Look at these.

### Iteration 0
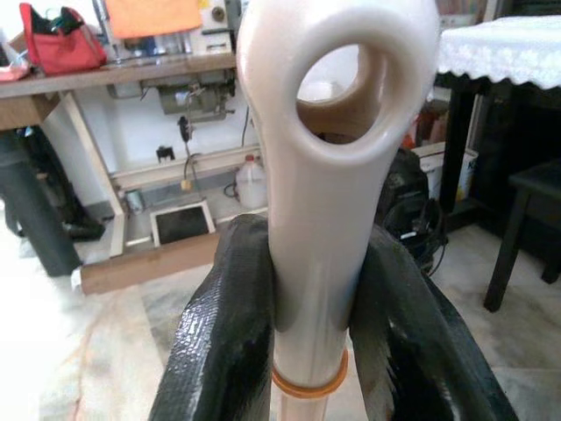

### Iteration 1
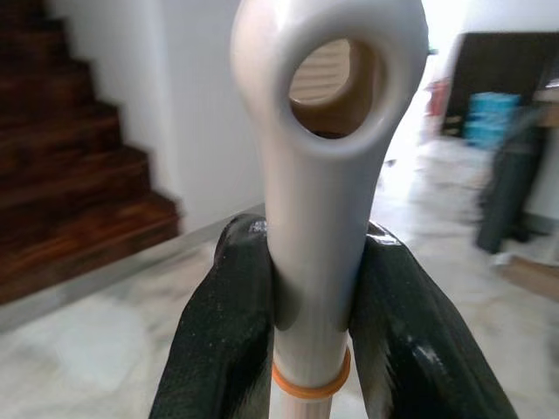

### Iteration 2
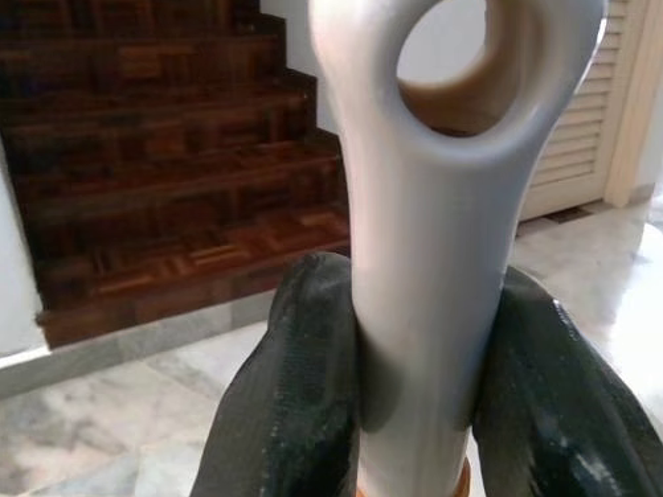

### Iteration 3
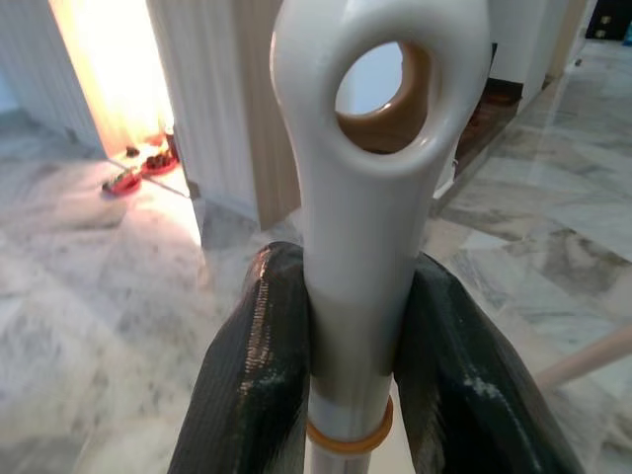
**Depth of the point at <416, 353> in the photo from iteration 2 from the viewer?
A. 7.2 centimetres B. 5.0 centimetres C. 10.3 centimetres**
A

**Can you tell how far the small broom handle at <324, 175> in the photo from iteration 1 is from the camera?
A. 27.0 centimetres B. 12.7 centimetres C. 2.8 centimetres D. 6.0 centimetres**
D

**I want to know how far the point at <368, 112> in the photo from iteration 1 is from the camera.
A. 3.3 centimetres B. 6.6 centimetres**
B

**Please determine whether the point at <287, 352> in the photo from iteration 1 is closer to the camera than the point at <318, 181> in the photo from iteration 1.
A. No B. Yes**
A

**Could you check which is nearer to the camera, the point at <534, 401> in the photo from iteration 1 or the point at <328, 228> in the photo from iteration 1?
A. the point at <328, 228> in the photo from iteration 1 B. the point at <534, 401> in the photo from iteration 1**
A

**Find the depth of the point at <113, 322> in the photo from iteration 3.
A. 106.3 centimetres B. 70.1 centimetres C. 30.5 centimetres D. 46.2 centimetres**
A

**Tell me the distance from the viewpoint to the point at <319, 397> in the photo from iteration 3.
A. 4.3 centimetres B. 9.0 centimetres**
B

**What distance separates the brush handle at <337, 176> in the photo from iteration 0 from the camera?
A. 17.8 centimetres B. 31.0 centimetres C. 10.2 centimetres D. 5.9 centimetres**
D

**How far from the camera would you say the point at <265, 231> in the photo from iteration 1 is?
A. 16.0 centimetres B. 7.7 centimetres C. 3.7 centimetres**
B

